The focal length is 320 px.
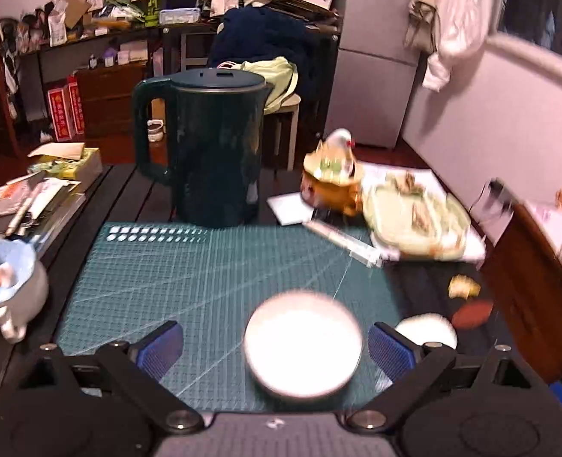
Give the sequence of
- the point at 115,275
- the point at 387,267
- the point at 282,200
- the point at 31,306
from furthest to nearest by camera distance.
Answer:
the point at 282,200 > the point at 387,267 > the point at 115,275 > the point at 31,306

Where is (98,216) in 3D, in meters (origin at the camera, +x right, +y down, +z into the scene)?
(-0.246, -0.019, 0.384)

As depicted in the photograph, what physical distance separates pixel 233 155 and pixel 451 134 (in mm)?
1630

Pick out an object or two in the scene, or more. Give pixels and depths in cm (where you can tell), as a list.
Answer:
- white bowl [302, 346]
- yellow duck-lidded pot [332, 176]: 43.2 cm
- green cutting mat [202, 271]: 34.2 cm
- green tray [415, 216]: 45.7 cm
- dark green kettle [204, 147]: 33.7 cm
- blue figurine jug [7, 279]

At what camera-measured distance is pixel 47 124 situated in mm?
1625

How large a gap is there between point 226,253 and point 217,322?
0.322 ft

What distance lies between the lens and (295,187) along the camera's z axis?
1.654ft

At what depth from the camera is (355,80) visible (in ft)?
5.545

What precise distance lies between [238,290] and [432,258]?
276mm

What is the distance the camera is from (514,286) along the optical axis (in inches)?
29.08

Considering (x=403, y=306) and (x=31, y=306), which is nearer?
(x=31, y=306)

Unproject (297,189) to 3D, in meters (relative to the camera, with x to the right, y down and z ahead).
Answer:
(0.026, -0.060, 0.498)

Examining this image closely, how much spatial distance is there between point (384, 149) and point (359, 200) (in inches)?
66.85

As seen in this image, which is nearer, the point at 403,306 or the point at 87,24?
the point at 403,306

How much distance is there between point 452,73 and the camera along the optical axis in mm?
1451

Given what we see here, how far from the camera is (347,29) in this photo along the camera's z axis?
1500 mm

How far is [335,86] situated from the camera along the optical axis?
1.710 m

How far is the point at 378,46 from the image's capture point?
61.51 inches
